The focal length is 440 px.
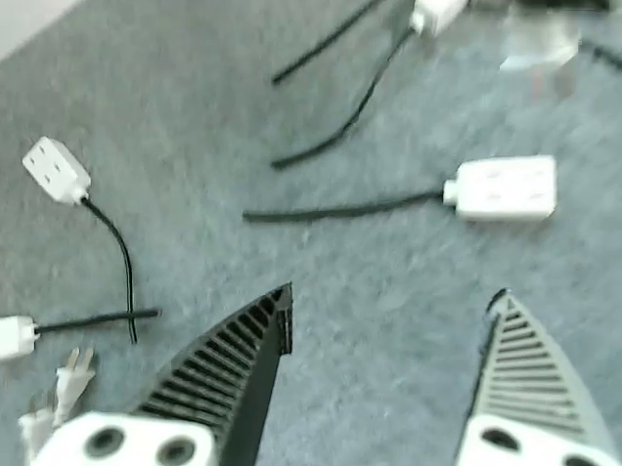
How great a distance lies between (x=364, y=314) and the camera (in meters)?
0.26

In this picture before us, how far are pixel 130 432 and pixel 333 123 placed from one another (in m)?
0.25

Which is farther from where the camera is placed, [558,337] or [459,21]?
[459,21]

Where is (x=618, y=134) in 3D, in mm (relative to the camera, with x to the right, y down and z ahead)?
(167, -54, 240)

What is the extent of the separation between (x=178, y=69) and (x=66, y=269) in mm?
173

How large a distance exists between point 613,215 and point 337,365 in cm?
17.2

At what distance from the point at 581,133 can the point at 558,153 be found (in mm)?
16

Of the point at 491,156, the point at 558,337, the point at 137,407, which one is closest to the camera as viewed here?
the point at 137,407

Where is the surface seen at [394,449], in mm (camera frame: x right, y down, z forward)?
(46, 120, 246)

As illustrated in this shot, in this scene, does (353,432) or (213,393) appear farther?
(353,432)

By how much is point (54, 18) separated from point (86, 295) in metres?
0.25

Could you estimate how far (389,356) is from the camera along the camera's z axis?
256mm

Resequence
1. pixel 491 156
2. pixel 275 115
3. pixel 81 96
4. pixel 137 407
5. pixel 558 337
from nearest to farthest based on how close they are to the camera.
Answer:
1. pixel 137 407
2. pixel 558 337
3. pixel 491 156
4. pixel 275 115
5. pixel 81 96

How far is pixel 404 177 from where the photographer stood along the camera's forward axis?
271 millimetres

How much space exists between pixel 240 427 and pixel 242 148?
0.24 meters

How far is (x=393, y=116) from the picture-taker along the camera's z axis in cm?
28.0

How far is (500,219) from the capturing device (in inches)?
9.83

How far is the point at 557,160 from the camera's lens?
247mm

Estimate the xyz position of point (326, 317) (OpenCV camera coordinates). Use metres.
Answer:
(0.009, 0.052, 0.270)

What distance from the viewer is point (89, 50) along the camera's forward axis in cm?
36.8

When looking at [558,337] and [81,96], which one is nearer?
[558,337]

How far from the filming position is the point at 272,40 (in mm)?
316

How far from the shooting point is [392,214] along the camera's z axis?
0.884ft
